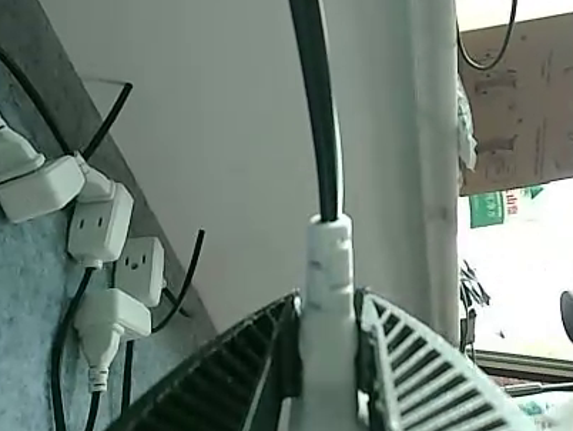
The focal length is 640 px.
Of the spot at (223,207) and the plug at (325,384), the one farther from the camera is the spot at (223,207).
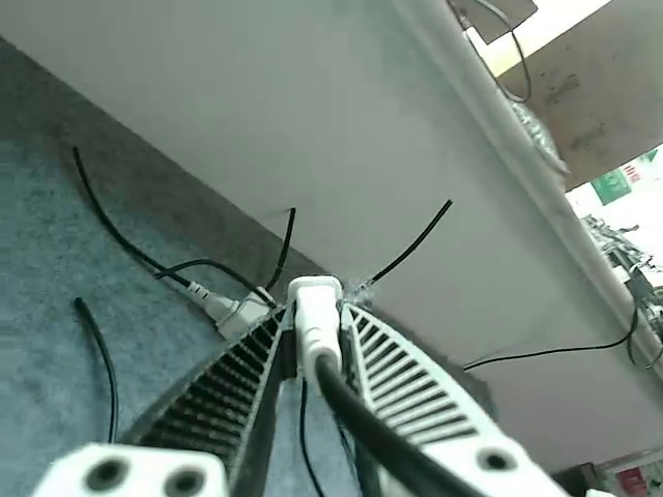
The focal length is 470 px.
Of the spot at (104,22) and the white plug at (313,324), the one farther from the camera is the spot at (104,22).
